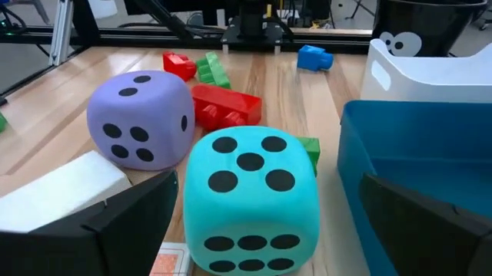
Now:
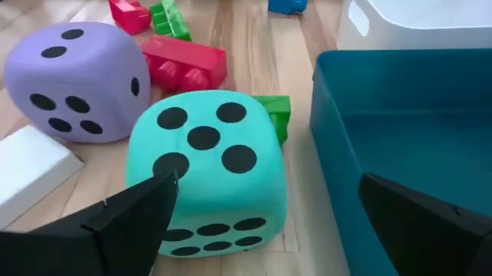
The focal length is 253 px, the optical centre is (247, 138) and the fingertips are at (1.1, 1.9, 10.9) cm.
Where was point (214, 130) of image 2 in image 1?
[259, 156]
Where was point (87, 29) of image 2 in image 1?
[153, 75]
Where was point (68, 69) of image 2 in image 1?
[137, 105]
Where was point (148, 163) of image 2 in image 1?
[204, 178]
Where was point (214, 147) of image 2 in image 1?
[259, 169]
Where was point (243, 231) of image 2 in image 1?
[277, 250]
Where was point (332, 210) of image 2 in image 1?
[360, 244]
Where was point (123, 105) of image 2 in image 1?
[174, 137]
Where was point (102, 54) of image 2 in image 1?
[163, 95]
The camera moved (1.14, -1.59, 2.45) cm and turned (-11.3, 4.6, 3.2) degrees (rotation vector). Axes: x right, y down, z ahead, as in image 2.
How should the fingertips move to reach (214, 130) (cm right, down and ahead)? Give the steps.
In image 1: (259, 156)
Lens distortion: small
Without the rotation = (259, 156) rotated by (11.3, -4.6, -3.2) degrees = (238, 106)
Disparity in x = 238 - 214 = 24 px
Pixels from centre = 238 - 247 = -9 px
Depth = (focal length · move right - pixels from centre · move ahead) / disparity = (253 · 1.14 - (-9) · 2.45) / 24 = (288.42 - (-22.05)) / 24 = 310.47 / 24 = 12.9 cm
Right of the camera = (x - centre x) · depth / focal length = (214 - 247) · 12.9 / 253 = -1.7 cm
Down from the camera = (y - centre y) · depth / focal length = (130 - 138) · 12.9 / 253 = -0.4 cm
Offset = (right, down, depth) - fingertips = (-1.7, -0.4, 12.9) - (1.1, 1.9, 10.9) = (-2.8, -2.3, 2.0) cm
Between the fingers? no
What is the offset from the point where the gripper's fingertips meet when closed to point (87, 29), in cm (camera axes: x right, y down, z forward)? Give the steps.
In image 1: (153, 75)
Lens distortion: small
Without the rotation = (153, 75) rotated by (11.3, -4.6, -3.2) degrees = (116, 22)
Disparity in x = 116 - 87 = 29 px
Pixels from centre = 116 - 247 = -131 px
Depth = (focal length · move right - pixels from centre · move ahead) / disparity = (253 · 1.14 - (-131) · 2.45) / 29 = (288.42 - (-320.95)) / 29 = 609.37 / 29 = 21.0 cm
Right of the camera ≈ -13.5 cm
Down from the camera ≈ -9.2 cm
Offset = (right, down, depth) - fingertips = (-13.5, -9.2, 21.0) - (1.1, 1.9, 10.9) = (-14.6, -11.1, 10.1) cm
Between the fingers? no
